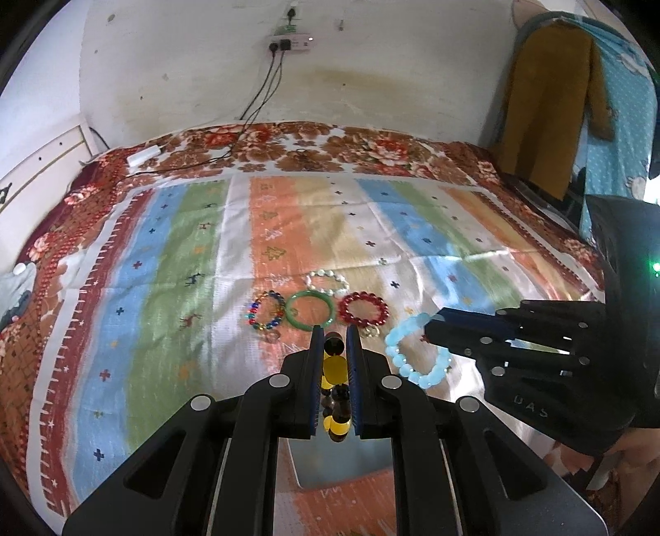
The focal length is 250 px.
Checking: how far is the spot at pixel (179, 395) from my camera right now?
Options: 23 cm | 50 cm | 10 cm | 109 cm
23 cm
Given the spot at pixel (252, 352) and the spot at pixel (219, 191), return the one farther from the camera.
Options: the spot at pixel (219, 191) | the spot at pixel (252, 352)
the spot at pixel (219, 191)
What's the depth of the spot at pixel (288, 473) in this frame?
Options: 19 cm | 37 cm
19 cm
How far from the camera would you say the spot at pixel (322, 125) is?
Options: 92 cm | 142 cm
92 cm
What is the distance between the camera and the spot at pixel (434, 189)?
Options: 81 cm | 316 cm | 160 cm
81 cm
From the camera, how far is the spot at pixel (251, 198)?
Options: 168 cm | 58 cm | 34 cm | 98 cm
58 cm
